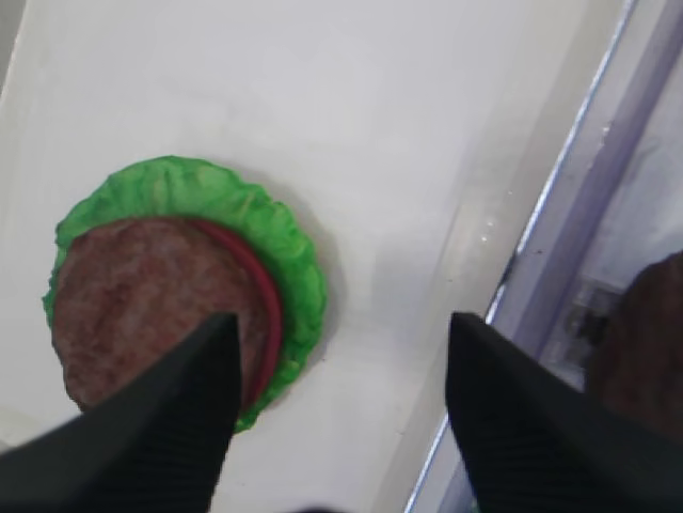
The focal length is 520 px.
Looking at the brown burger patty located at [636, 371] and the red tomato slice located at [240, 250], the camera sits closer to the brown burger patty.
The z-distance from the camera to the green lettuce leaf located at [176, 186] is 21cm.
